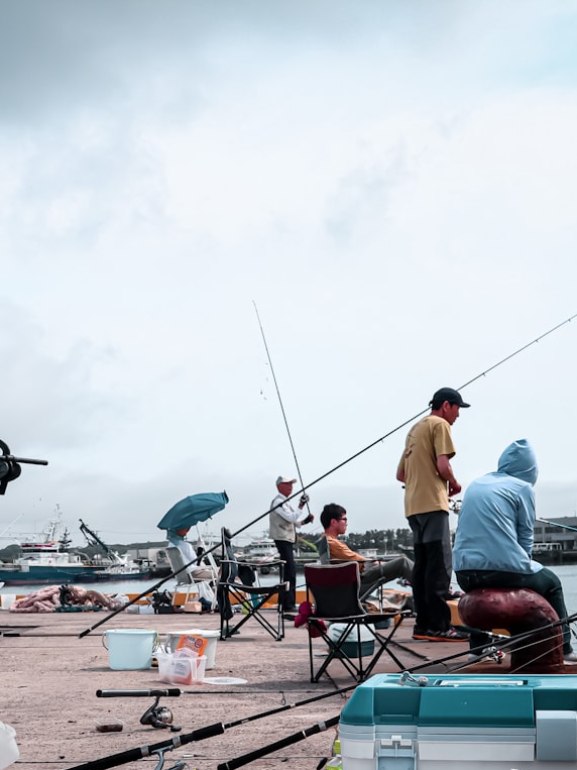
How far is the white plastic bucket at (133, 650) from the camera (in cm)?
698.4
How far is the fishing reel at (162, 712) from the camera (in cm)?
448.0
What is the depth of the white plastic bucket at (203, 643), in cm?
642.2
